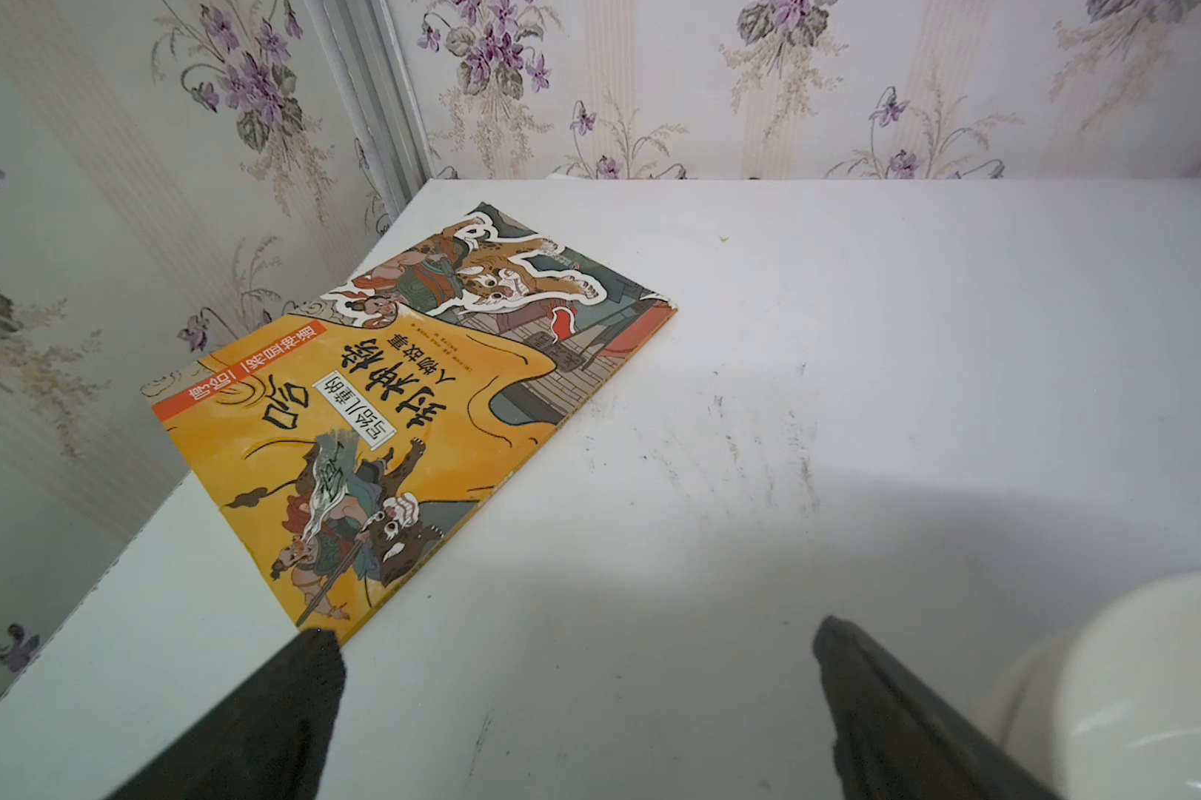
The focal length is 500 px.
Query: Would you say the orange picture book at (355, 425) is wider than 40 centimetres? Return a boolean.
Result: false
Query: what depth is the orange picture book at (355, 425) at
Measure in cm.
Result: 24.4
